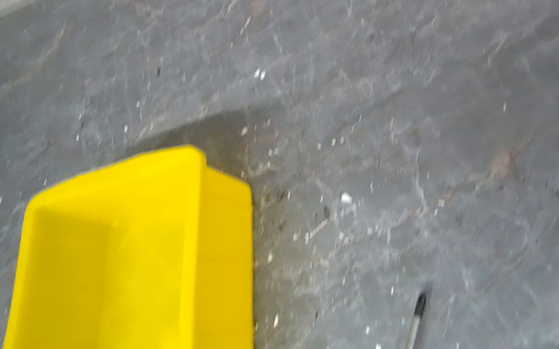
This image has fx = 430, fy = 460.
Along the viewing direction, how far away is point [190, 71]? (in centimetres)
47.2 cm

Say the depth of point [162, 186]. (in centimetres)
36.5 cm

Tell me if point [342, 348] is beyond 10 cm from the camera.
yes

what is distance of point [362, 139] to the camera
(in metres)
0.340 m

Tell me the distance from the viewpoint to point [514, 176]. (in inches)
10.5 in

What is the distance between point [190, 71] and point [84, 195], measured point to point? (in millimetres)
153 mm

